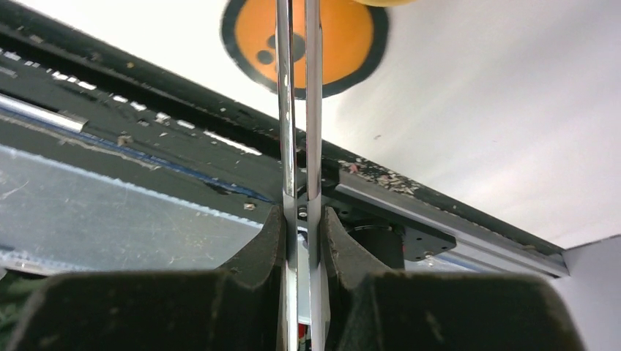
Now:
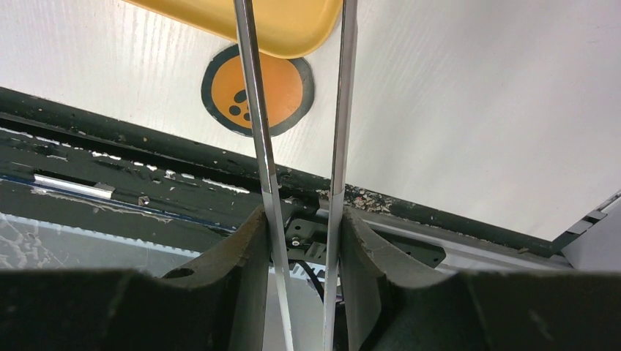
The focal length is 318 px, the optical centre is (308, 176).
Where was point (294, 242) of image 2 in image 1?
[302, 213]
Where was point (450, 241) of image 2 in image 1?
[462, 232]
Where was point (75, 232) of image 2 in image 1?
[35, 159]
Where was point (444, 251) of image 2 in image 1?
[455, 240]
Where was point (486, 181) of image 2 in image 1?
[536, 190]
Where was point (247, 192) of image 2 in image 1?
[258, 154]
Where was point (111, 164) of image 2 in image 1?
[81, 92]
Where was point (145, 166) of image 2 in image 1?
[129, 103]
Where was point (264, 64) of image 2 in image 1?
[325, 1]
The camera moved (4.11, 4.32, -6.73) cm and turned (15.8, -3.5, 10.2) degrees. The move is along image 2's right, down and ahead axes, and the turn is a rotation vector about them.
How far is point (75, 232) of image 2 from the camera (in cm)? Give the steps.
In image 1: (35, 159)
Lens distortion: small
Without the rotation = (35, 159) rotated by (-15.8, 3.5, -10.2) degrees = (65, 294)
Disparity in y = 294 - 232 = 62 px
Pixels from centre = 294 - 176 = 118 px
Depth = (focal length · move down - pixels from centre · move ahead) / disparity = (318 · 4.32 - 118 · (-6.73)) / 62 = (1373.76 - (-794.14)) / 62 = 2167.9 / 62 = 35.0 cm
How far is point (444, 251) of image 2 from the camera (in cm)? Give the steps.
In image 1: (455, 240)
Lens distortion: small
Without the rotation = (455, 240) rotated by (-15.8, 3.5, -10.2) degrees = (513, 309)
Disparity in x = 513 - 444 = 69 px
Pixels from centre = 513 - 308 = 205 px
Depth = (focal length · move right - pixels from centre · move ahead) / disparity = (318 · 4.11 - 205 · (-6.73)) / 69 = (1306.98 - (-1379.65)) / 69 = 2686.63 / 69 = 38.9 cm
